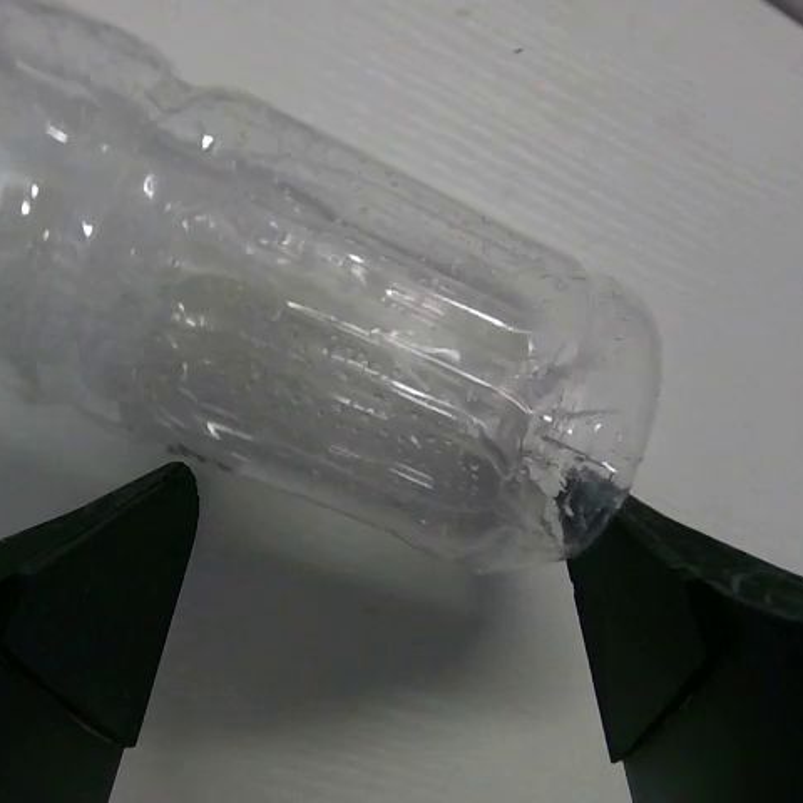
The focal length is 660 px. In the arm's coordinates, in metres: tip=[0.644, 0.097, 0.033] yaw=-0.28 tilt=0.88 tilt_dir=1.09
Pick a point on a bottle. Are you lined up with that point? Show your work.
Bottle: pixel (122, 241)
Where the gripper would land if lowered vertically: (375, 481)
Offset right in the picture ≈ -0.054 m
Offset up in the picture ≈ 0.052 m
Picture right, in the arm's axes = (cos(yaw), sin(yaw)) = (cos(-0.28), sin(-0.28)) = (0.961, -0.276)
Picture up, in the arm's axes = (-sin(yaw), cos(yaw)) = (0.276, 0.961)
Move = offset right × picture right + offset up × picture up = -0.054 × (0.961, -0.276) + 0.052 × (0.276, 0.961) = (-0.038, 0.065) m
New position = tip + move = (0.644, 0.097) + (-0.038, 0.065) = (0.606, 0.162) m
Length of the move = √((-0.038)² + 0.065²) = 0.075 m
Lined up (within 0.02 m)? 0.075 ≥ 0.02, so no
